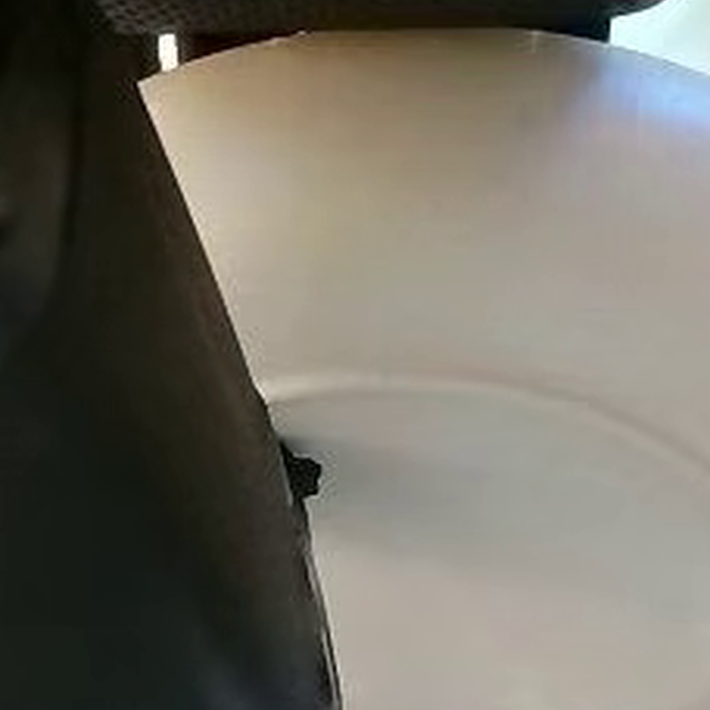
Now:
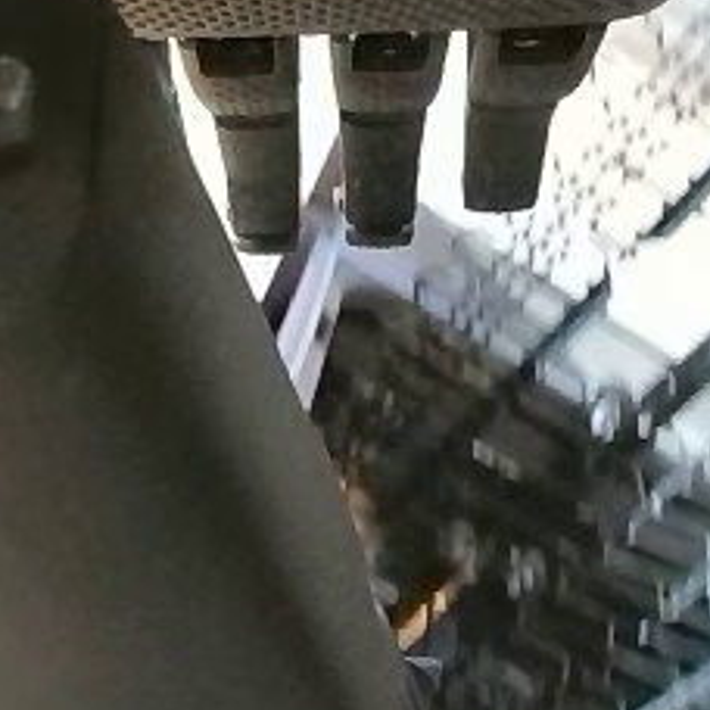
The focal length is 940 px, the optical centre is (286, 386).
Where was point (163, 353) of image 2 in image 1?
on the gripper
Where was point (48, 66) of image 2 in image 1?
on the gripper
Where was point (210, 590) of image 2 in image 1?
on the gripper
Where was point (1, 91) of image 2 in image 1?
on the gripper
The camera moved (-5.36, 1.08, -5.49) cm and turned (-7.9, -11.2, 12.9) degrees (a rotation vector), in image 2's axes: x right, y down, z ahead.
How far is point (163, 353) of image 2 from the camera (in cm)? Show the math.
In image 1: it moves with the camera, so can't triangulate
Depth by eye ≈ 6.0 cm
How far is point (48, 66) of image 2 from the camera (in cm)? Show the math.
In image 1: it moves with the camera, so can't triangulate
Depth by eye ≈ 5.2 cm
